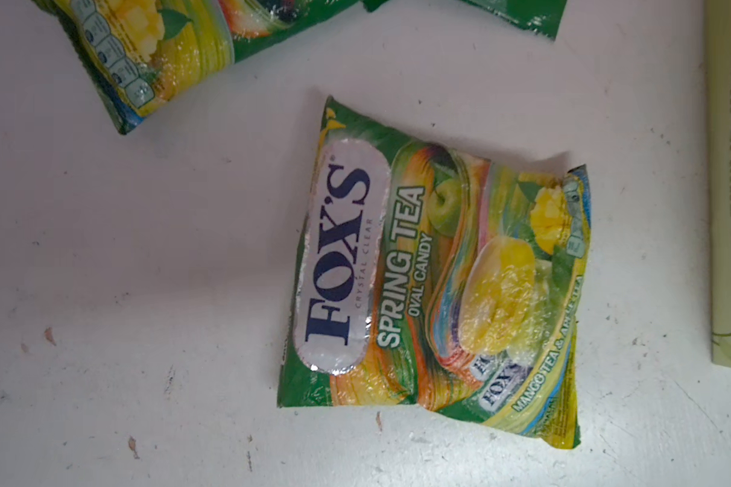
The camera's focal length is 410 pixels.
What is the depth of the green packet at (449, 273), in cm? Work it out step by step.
Actual span ≈ 13.0 cm
Endpoints: (298, 251), (579, 292)
Span in pixels = √((579 − 298)² + (292 − 251)²) = 284 px
Distance = focal length × actual span / span in pixels = 410 × 13.0 / 284 = 18.8 cm
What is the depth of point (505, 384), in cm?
18.9
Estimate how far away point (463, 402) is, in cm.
19.2
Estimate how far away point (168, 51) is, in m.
0.17
